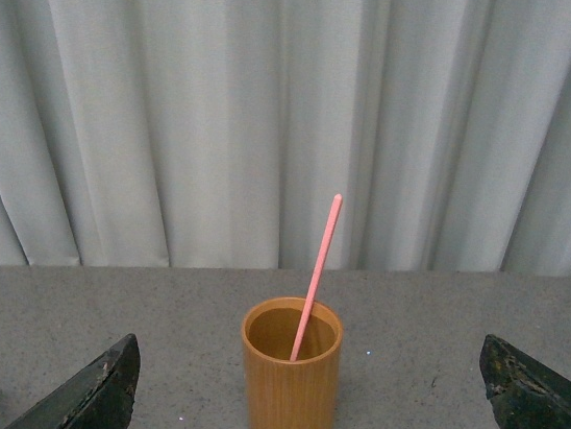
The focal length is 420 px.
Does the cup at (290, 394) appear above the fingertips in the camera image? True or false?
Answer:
False
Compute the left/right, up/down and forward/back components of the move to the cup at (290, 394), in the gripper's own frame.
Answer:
Right 0.9 cm; down 18.6 cm; forward 14.8 cm
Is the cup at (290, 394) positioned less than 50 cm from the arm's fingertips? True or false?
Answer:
True
